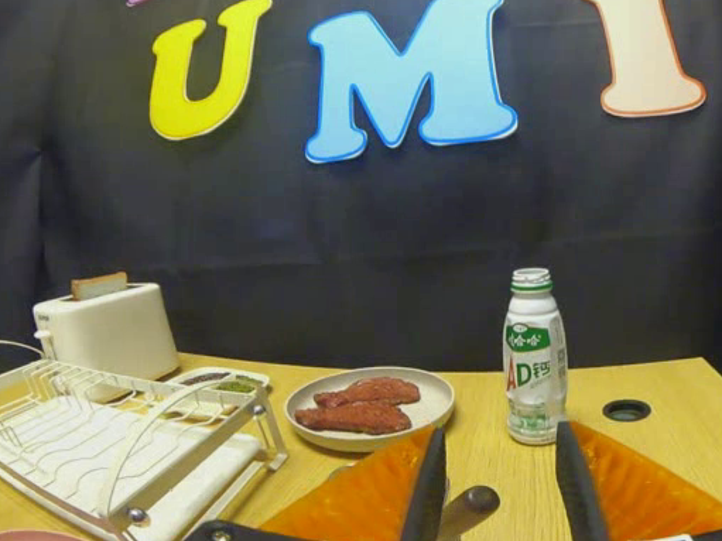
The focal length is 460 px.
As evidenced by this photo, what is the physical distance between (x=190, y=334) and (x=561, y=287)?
0.677 metres

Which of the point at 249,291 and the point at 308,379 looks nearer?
the point at 308,379

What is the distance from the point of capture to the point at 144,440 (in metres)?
0.466

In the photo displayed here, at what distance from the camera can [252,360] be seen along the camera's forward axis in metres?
0.815

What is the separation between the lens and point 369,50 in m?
0.675

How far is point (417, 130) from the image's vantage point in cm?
65.9

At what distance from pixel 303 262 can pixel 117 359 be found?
0.352 meters

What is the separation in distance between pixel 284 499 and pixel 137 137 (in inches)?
32.84

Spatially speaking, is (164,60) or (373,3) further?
(164,60)

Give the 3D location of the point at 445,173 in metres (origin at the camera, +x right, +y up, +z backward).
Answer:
(0.119, 0.162, -0.650)

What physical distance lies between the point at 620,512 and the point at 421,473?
0.055 m

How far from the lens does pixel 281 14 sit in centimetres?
73.2

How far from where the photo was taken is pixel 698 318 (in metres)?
0.535

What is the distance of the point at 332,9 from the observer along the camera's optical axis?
0.694 meters

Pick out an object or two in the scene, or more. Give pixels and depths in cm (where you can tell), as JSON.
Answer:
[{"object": "counter", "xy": [657, 400], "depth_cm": 44.1}, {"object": "wire dish rack", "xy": [106, 434]}]

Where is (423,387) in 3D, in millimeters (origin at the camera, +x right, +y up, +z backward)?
(72, -170, -568)

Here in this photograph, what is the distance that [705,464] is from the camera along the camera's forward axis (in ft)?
0.934

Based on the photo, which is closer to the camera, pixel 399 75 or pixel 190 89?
pixel 399 75
